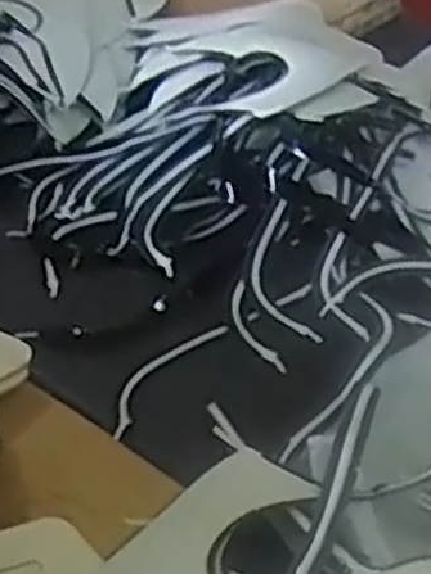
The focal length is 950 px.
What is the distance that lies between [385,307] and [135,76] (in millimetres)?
419

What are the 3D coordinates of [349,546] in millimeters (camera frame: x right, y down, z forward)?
(74, 145, 515)

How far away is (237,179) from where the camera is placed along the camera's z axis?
0.840 m

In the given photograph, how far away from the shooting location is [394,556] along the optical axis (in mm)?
515

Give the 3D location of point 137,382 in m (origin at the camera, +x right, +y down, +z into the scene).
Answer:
(-0.055, 0.068, 0.682)

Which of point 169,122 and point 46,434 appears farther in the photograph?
point 169,122

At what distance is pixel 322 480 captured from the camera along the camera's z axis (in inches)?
22.33

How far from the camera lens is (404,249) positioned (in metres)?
0.786

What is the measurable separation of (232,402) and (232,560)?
0.150m

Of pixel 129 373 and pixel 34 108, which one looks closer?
pixel 129 373

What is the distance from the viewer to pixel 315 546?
51.8cm

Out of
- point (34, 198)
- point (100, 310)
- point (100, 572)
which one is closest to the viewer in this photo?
point (100, 572)

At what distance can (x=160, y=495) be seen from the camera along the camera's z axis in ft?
1.911

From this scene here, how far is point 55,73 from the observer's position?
100.1 cm

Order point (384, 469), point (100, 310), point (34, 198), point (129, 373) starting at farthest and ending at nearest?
1. point (34, 198)
2. point (100, 310)
3. point (129, 373)
4. point (384, 469)

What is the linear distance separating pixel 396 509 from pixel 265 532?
7.9 cm

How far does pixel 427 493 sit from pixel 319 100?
0.420 metres

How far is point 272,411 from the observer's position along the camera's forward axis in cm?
65.4

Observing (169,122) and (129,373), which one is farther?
(169,122)

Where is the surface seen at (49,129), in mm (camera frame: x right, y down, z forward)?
(-158, -148, 975)

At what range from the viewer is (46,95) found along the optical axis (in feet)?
3.260

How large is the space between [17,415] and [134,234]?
0.230 metres

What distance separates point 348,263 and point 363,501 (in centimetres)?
27.0
